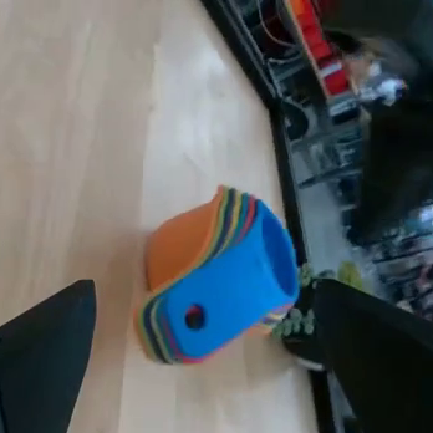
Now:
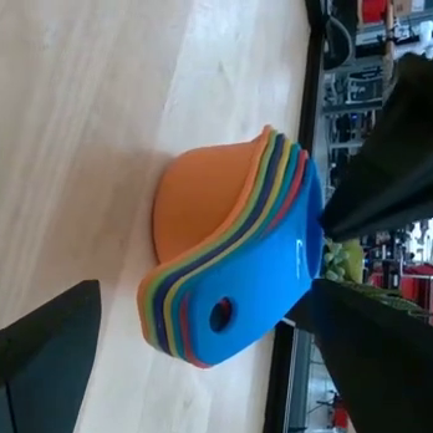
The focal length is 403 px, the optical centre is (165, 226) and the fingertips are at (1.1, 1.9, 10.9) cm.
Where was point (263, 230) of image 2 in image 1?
[222, 252]
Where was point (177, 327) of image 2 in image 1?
[164, 335]
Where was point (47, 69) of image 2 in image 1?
[41, 181]
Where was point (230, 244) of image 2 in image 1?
[194, 270]
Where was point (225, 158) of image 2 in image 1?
[193, 216]
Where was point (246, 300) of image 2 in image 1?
[216, 304]
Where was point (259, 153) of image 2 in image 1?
[216, 205]
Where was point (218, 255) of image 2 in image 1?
[186, 275]
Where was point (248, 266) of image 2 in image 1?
[210, 277]
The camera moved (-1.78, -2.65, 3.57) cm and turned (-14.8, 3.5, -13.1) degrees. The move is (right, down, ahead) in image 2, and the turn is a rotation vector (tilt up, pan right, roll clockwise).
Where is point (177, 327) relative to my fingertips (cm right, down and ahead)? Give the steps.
Match in image 1: (164, 335)
Lens distortion: small
Corrected for the turn = (164, 335) rotated by (14.8, -3.5, 13.1) degrees = (128, 224)
Shift in y = 224 − 327 = -103 px
Pixels from centre = 224 − 226 = -2 px
Depth = (focal length × move down − pixels from centre × move ahead) ÷ shift = (403 × (-2.65) − (-2) × 3.57) ÷ (-103) = (-1067.95 − (-7.14)) ÷ (-103) = -1060.81 ÷ (-103) = 10.3 cm
Right of the camera = (x − centre x) × depth ÷ focal length = (177 − 165) × 10.3 ÷ 403 = 0.3 cm
Down from the camera = (y − centre y) × depth ÷ focal length = (327 − 226) × 10.3 ÷ 403 = 2.6 cm
From the fingertips = (right, down, depth) − fingertips = (0.3, 2.6, 10.3) − (1.1, 1.9, 10.9) = (-0.8, 0.7, -0.6) cm
Is that point where the fingertips would close? yes
